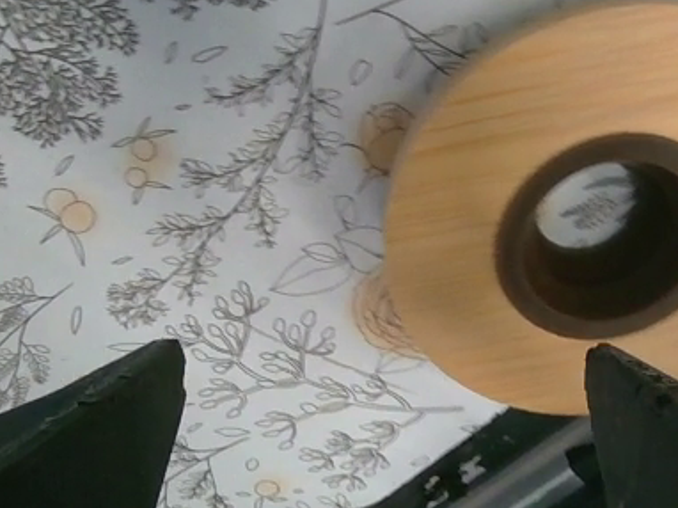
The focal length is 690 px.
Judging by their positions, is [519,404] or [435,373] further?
[435,373]

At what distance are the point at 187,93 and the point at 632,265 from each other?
135mm

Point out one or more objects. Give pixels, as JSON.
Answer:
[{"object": "wooden ring", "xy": [618, 199]}]

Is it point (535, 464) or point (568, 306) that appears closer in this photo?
point (568, 306)

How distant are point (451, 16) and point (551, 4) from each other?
1.00 inches

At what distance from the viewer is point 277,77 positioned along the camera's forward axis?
18.5cm

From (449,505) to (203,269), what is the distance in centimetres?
14.8

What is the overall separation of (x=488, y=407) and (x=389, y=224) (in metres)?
0.097

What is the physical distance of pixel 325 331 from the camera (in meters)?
0.225

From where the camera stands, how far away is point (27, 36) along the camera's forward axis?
181mm

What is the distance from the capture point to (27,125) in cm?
19.3

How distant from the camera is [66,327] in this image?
0.741ft

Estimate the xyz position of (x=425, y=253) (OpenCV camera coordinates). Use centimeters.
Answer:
(2.3, 0.0, 18.0)

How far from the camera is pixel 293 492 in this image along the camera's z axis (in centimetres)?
26.2

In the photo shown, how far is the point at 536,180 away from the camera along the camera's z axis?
169mm

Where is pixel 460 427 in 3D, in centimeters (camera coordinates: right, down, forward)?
(4.4, 6.2, 24.5)

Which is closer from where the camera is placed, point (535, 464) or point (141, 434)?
point (141, 434)

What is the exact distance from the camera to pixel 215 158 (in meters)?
0.196
